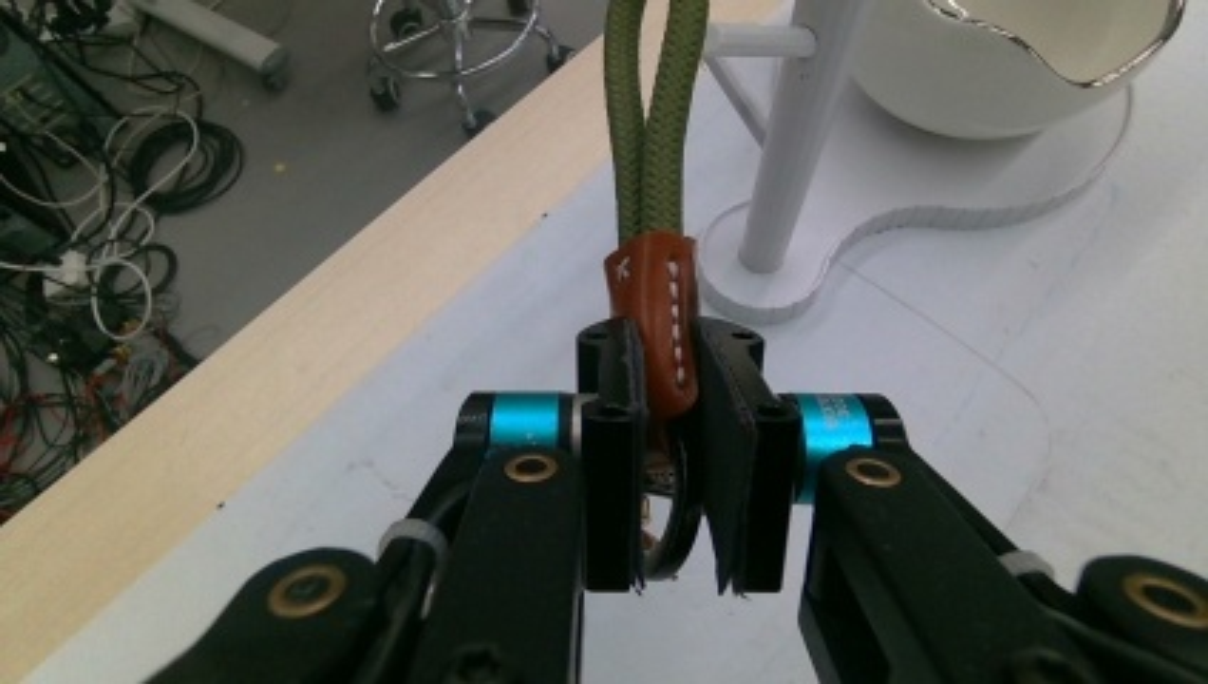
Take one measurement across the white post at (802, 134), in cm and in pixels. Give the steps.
True size ≈ 2.0 cm
Edge pixels: (767, 125), (825, 140)
Size in pixels = √((825 − 767)² + (140 − 125)²) = 60 px
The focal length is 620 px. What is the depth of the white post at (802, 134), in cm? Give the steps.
Depth = focal length × true size / size in pixels = 620 × 2.0 / 60 = 20.7 cm
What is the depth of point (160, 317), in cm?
107.7
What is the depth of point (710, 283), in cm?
27.6
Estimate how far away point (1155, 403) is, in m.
0.25
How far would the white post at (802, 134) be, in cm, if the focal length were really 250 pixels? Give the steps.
Depth = focal length × true size / size in pixels = 250 × 2.0 / 60 = 8.3 cm
